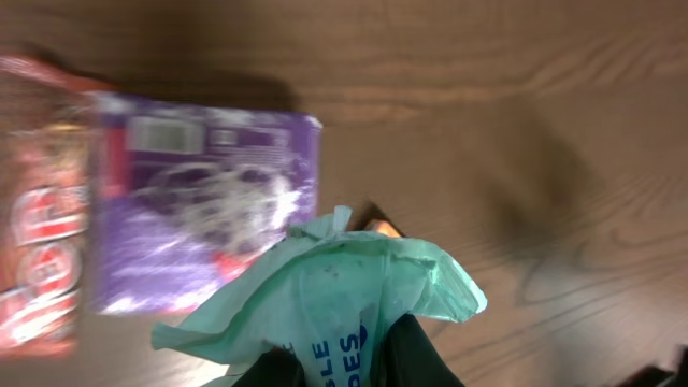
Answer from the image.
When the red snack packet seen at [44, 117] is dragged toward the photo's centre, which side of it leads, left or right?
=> right
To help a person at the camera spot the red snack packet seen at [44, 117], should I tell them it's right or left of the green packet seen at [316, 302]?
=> left
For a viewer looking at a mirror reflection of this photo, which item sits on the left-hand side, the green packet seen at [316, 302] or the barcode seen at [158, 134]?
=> the green packet
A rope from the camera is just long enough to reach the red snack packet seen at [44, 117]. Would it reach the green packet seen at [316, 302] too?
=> yes
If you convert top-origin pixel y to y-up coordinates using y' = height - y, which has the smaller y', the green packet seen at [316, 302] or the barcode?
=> the green packet
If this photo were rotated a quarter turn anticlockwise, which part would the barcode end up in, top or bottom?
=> bottom
